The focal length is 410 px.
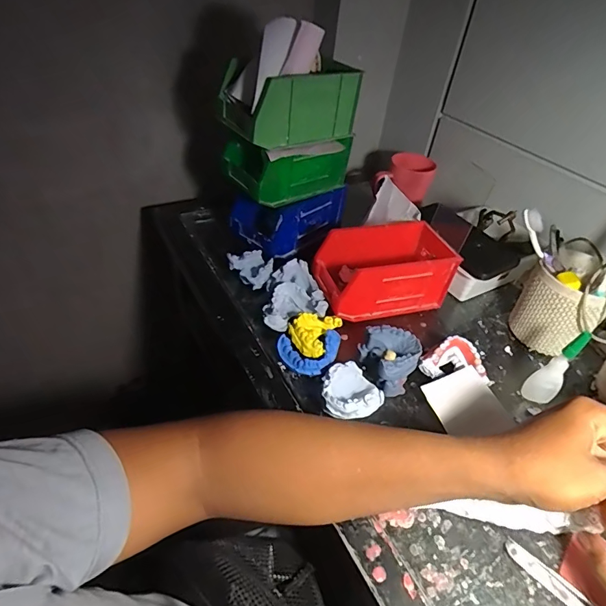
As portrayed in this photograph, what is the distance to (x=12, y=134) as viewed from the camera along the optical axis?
57.7cm

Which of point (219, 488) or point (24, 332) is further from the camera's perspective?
point (24, 332)

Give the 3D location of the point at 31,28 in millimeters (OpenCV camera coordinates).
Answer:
(-267, -270, 406)

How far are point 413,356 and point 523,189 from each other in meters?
0.390

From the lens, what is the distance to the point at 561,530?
0.363 meters

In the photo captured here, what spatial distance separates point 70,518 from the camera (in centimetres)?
26.8

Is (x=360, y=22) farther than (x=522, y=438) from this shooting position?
Yes

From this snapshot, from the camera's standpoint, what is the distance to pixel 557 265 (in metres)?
0.503

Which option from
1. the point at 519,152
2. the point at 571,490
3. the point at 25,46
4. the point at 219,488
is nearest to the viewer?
the point at 571,490

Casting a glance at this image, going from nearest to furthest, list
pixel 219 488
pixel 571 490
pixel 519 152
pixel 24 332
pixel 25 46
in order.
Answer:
pixel 571 490 < pixel 219 488 < pixel 25 46 < pixel 519 152 < pixel 24 332

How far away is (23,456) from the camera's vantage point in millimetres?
277

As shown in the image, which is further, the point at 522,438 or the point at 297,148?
the point at 297,148

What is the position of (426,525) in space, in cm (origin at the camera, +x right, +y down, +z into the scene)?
(11.0, 19.7, 36.7)

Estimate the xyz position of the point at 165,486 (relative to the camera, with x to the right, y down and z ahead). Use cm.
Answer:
(-10.9, 14.5, 32.7)

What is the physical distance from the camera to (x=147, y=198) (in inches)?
32.48

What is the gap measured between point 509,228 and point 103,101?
598 mm

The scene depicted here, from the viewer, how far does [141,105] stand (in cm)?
59.4

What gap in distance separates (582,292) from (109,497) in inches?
19.93

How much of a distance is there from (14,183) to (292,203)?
0.441m

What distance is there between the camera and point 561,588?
33.7 centimetres

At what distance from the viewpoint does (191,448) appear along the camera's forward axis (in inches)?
13.60

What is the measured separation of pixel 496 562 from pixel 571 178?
52.4 cm

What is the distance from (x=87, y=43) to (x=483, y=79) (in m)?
0.572
